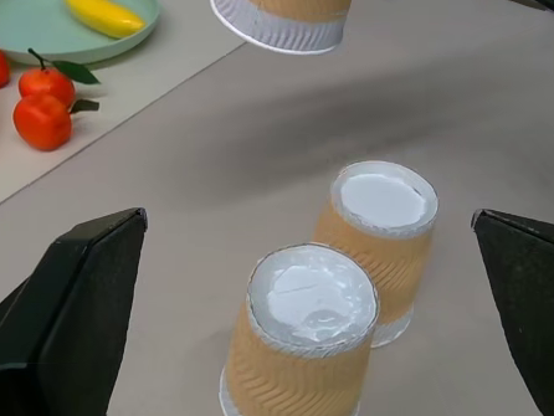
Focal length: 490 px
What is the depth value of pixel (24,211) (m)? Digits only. 0.324
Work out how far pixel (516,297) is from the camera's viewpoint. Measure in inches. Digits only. 3.4
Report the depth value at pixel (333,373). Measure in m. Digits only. 0.188
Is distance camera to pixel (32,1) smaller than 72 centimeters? yes
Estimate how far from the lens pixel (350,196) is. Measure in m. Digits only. 0.237
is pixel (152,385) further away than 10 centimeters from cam yes
